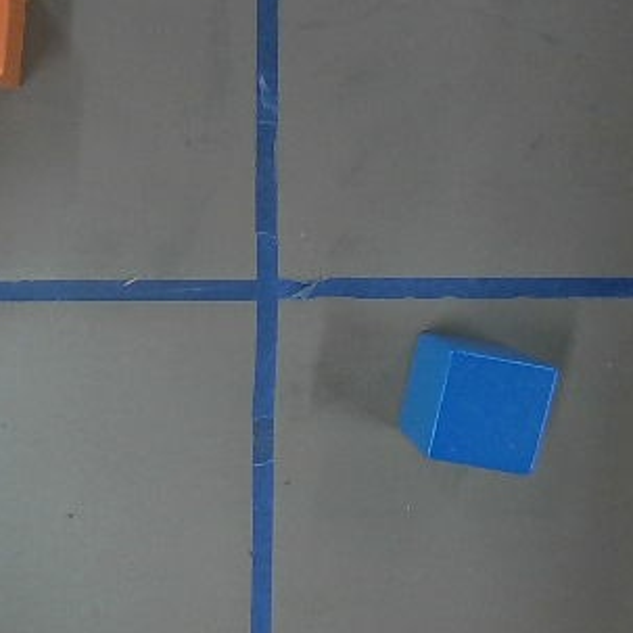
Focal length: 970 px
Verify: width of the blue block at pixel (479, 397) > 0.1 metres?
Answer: no
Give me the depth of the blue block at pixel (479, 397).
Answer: about 16.5 inches
